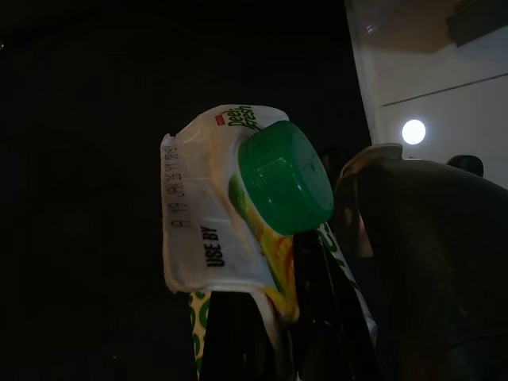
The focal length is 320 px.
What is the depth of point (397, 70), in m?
0.562
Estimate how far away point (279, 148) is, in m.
0.066
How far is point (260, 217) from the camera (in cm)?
6.8
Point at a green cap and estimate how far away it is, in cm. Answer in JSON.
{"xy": [284, 178], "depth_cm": 6.5}
